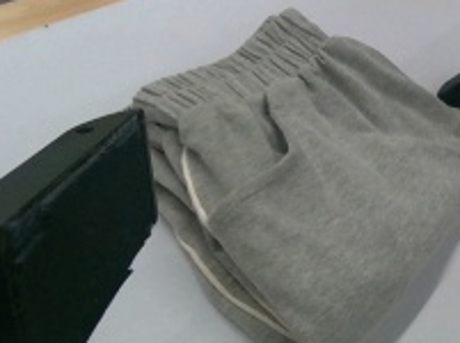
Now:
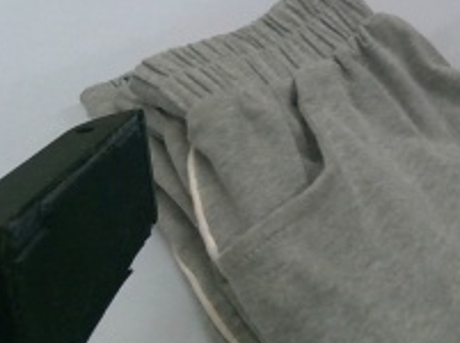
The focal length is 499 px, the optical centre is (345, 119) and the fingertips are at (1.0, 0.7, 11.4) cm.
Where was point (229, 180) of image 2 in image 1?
[213, 163]
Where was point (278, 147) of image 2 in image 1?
[251, 139]
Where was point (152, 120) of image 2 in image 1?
[151, 132]
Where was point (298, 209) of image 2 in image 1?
[268, 179]
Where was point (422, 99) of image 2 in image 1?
[376, 102]
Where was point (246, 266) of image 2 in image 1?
[228, 222]
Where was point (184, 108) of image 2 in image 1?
[175, 118]
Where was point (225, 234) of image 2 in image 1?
[212, 204]
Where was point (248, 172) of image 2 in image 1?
[227, 157]
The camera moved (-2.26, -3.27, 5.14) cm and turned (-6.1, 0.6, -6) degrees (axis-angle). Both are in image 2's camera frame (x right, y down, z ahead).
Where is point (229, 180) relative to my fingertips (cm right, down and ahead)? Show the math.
Same point in image 1: (213, 163)
Lens distortion: small
Corrected for the turn = (213, 163) rotated by (6.1, -0.6, 6) degrees = (207, 96)
Disparity in y = 96 - 180 = -84 px
Pixels from centre = 96 - 119 = -23 px
Depth = (focal length · move down - pixels from centre · move ahead) / disparity = (499 · (-3.27) - (-23) · 5.14) / (-84) = (-1631.73 - (-118.22)) / (-84) = -1513.51 / (-84) = 18.0 cm
Right of the camera = (x - centre x) · depth / focal length = (229 - 345) · 18.0 / 499 = -4.2 cm
Down from the camera = (y - centre y) · depth / focal length = (180 - 119) · 18.0 / 499 = 2.2 cm
From the fingertips = (right, down, depth) - fingertips = (-4.2, 2.2, 18.0) - (1.0, 0.7, 11.4) = (-5.2, 1.5, 6.6) cm
Between the fingers? no
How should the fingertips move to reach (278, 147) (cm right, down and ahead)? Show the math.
Same point in image 1: (251, 139)
Lens distortion: small
Corrected for the turn = (251, 139) rotated by (6.1, -0.6, 6) degrees = (247, 76)
Disparity in y = 76 - 147 = -71 px
Pixels from centre = 76 - 119 = -43 px
Depth = (focal length · move down - pixels from centre · move ahead) / disparity = (499 · (-3.27) - (-43) · 5.14) / (-71) = (-1631.73 - (-221.02)) / (-71) = -1410.71 / (-71) = 19.9 cm
Right of the camera = (x - centre x) · depth / focal length = (278 - 345) · 19.9 / 499 = -2.7 cm
Down from the camera = (y - centre y) · depth / focal length = (147 - 119) · 19.9 / 499 = 1.1 cm
From the fingertips = (right, down, depth) - fingertips = (-2.7, 1.1, 19.9) - (1.0, 0.7, 11.4) = (-3.7, 0.4, 8.5) cm
Between the fingers? no
